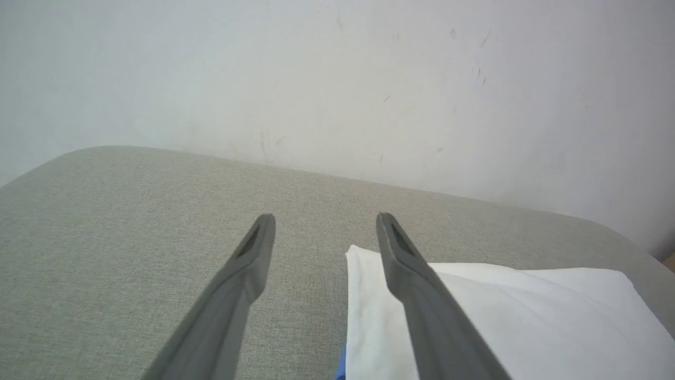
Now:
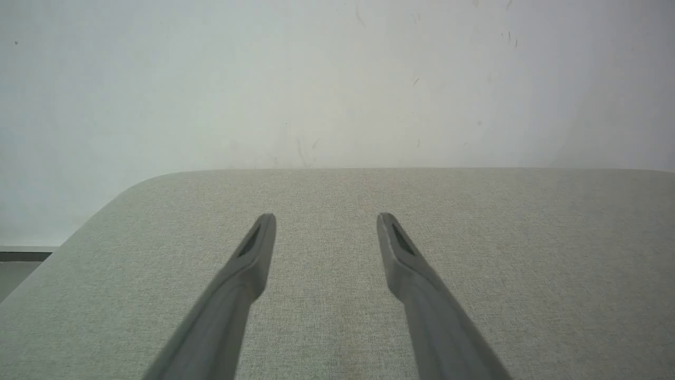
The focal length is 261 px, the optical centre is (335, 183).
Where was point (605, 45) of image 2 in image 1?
[565, 97]
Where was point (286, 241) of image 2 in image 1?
[215, 239]
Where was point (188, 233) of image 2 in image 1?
[112, 214]
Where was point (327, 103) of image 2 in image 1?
[297, 103]
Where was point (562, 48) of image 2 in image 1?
[526, 93]
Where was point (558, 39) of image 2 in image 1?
[523, 84]
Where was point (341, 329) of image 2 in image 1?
[247, 341]
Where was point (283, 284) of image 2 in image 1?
[199, 285]
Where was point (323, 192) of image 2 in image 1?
[270, 193]
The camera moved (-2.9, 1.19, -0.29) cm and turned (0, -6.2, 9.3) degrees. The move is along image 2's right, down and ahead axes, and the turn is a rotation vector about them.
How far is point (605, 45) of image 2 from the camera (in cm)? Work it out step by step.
Same point in image 1: (565, 97)
Lens distortion: too large to triangulate
Depth ~ 48.1 cm
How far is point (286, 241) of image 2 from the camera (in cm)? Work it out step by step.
Same point in image 1: (215, 239)
Lens distortion: small
Without the rotation = (215, 239) rotated by (0, 6.2, -9.3) degrees = (258, 252)
Shift in x = 258 - 286 = -28 px
Pixels from centre = 258 - 335 = -77 px
Depth = (focal length * move right - pixels from centre * move ahead) / shift = (261 * (-2.9) - (-77) * (-0.29)) / (-28) = (-756.9 - 22.33) / (-28) = -779.23 / (-28) = 27.8 cm
